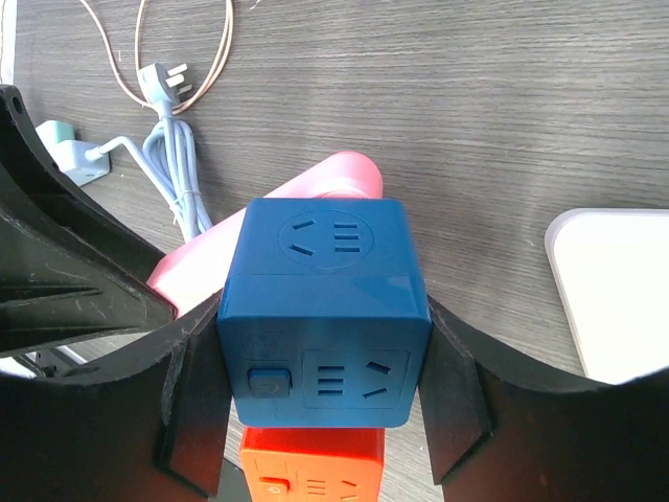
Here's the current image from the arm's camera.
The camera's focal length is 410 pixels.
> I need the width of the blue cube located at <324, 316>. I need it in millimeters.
55 mm.
